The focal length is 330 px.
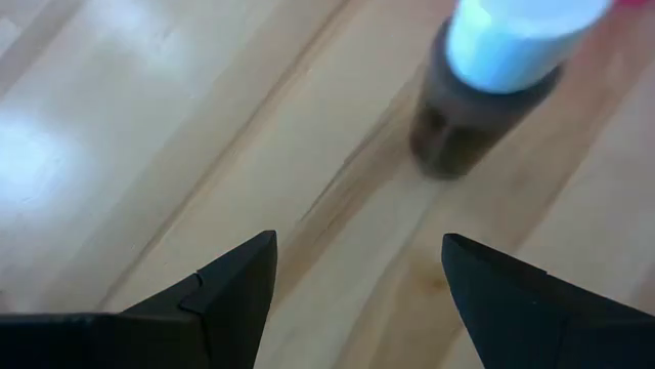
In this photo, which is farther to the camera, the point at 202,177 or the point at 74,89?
the point at 74,89

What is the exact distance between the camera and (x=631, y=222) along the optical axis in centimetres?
14.0

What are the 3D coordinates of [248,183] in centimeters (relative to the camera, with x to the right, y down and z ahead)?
(-4.2, -0.2, 16.8)

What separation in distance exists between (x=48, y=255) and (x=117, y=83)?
10.2cm

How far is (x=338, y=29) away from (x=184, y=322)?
0.545ft

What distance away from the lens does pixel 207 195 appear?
0.559 feet

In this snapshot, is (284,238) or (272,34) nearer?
(284,238)

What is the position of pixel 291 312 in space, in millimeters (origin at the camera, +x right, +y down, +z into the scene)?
(-18, 58, 153)

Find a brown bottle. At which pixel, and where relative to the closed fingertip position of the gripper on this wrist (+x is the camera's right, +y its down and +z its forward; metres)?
[481, 113], offset (0.029, -0.038, -0.023)

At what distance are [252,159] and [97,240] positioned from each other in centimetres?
9.4

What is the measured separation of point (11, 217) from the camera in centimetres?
18.5

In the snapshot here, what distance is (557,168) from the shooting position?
0.15 m

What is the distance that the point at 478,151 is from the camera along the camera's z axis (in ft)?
0.38

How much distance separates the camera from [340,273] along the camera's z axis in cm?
15.4

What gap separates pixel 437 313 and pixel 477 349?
0.06 m

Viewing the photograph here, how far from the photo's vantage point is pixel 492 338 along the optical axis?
8.0cm

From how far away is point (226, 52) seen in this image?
0.18 meters

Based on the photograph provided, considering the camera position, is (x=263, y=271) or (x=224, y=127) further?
(x=224, y=127)
